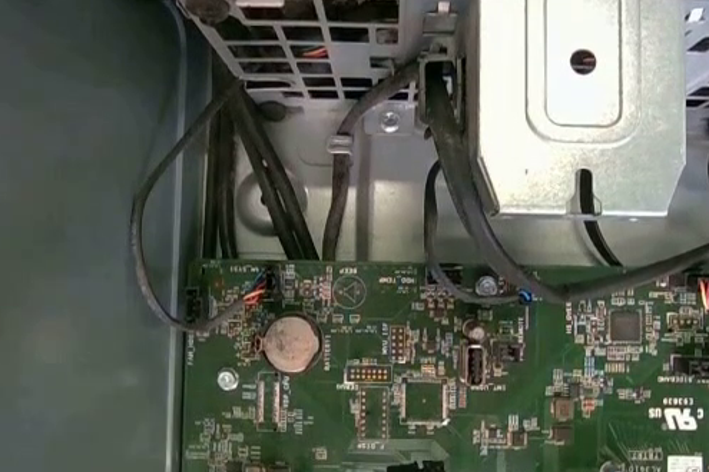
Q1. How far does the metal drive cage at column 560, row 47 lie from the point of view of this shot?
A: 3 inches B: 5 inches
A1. B

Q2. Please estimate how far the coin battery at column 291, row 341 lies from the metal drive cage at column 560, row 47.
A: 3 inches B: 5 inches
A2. B

